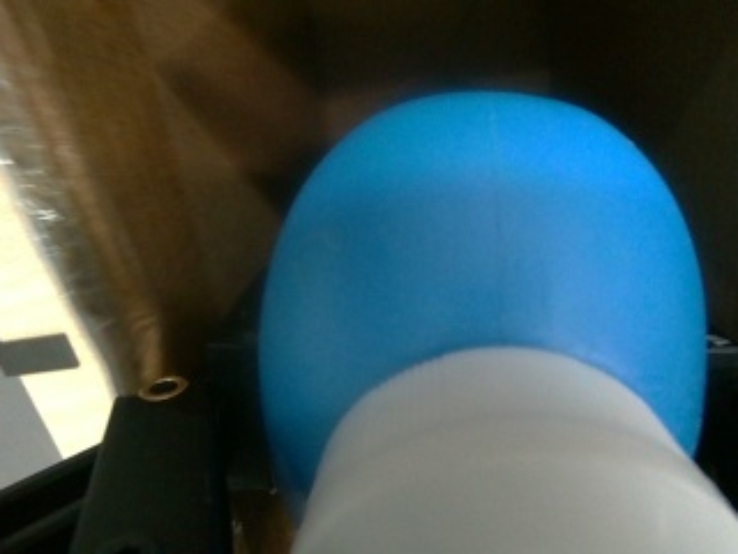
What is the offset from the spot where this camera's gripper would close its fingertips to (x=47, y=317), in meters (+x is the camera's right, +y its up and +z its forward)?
(-0.188, -0.014, 0.164)

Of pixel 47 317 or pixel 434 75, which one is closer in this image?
pixel 434 75

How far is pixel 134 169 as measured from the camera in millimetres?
70

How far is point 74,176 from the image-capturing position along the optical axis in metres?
0.058

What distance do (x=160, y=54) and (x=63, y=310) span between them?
0.787ft

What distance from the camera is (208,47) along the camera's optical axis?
0.097 meters

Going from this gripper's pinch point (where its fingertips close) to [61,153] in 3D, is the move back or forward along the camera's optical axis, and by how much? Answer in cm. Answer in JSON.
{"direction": "back", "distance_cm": 5.6}

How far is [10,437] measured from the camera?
1.168 m

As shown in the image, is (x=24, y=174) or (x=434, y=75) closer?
(x=24, y=174)

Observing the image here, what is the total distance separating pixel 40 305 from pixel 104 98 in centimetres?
25.6

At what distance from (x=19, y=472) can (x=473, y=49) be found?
56.44 inches

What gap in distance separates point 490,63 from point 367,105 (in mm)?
50

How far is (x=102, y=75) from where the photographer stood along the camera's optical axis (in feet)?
0.210

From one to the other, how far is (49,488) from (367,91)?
167mm

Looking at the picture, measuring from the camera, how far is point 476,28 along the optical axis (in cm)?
18.6

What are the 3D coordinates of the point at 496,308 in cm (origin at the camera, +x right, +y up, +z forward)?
(1.7, -0.4, 6.7)

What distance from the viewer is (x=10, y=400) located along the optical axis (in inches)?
44.47

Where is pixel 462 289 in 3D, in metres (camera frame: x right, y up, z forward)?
(0.013, -0.002, 0.067)

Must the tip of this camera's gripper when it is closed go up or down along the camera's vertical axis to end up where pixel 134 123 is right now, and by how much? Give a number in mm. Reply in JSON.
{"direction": "up", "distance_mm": 29}

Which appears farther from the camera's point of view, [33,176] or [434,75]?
[434,75]

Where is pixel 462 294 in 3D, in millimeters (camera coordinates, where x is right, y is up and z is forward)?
(13, -2, 67)

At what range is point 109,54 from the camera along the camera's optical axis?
0.215 feet

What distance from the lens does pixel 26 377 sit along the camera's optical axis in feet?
0.965

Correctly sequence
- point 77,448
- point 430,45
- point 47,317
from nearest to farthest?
1. point 430,45
2. point 47,317
3. point 77,448

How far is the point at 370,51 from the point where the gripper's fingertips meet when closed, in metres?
0.124

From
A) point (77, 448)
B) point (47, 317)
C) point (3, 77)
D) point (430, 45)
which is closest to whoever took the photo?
point (3, 77)

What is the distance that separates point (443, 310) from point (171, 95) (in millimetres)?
55
